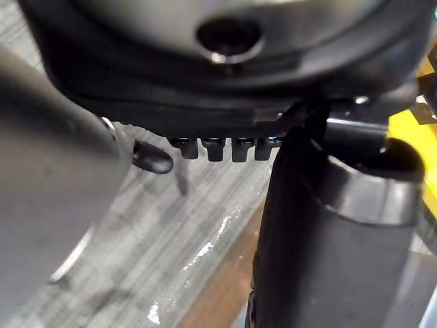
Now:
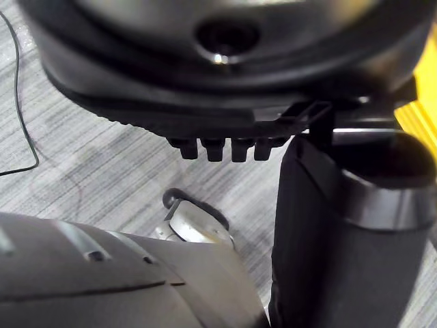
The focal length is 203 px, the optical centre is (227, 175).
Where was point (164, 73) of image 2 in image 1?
on the gripper
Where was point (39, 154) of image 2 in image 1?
out of view
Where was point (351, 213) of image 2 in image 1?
on the gripper
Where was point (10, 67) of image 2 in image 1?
out of view
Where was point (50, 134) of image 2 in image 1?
out of view
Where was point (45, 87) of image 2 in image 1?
out of view
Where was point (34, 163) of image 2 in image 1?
out of view
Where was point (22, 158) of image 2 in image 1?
out of view
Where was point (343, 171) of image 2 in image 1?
on the gripper
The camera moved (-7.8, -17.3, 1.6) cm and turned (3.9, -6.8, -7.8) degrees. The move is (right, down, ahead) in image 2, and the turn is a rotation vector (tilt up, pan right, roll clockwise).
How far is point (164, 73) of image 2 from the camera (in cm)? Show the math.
Match in image 1: it moves with the camera, so can't triangulate
Estimated depth ≈ 4.3 cm
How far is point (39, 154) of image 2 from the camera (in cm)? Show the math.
Match in image 1: out of view, so can't triangulate
Estimated depth ≈ 51.9 cm
